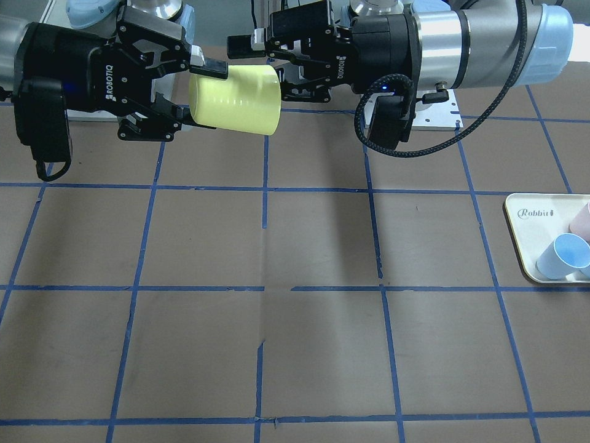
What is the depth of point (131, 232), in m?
0.902
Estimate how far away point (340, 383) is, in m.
0.770
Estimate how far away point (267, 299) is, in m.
0.840
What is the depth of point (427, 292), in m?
0.866
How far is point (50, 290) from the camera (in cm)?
83.1
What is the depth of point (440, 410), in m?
0.752
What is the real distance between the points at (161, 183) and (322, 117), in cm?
42.8
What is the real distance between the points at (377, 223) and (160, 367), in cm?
52.2
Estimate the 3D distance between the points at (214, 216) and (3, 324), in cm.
44.0
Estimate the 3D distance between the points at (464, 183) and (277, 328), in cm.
55.6
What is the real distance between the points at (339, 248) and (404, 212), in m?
0.177
